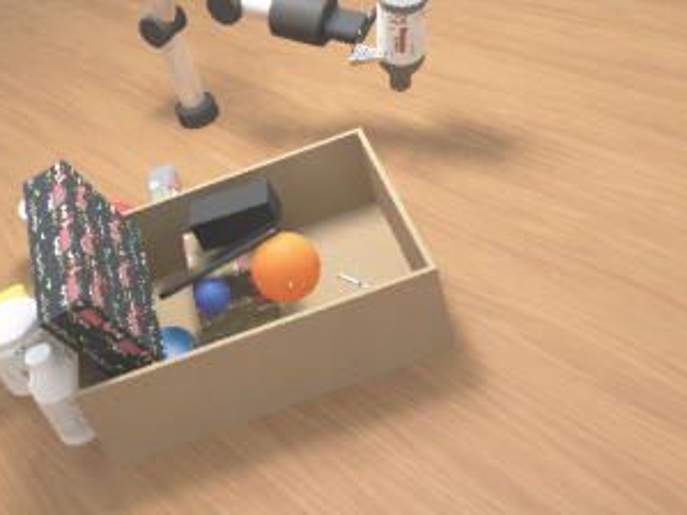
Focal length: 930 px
What is the true 3D distance from the box at (90, 274) to the jar at (12, 341)? No need to be exact.
=> Best guess: 20 cm.
Say which is more distant from the camera: the point at (616, 49) or the bottle at (403, 26).
=> Looks like the point at (616, 49).
How far are the bottle at (403, 26) and the point at (341, 143) from each other? No need to be exact.
=> approx 17 cm
Report the depth value at the box at (90, 274). No need to be exact.
=> About 96 cm from the camera.
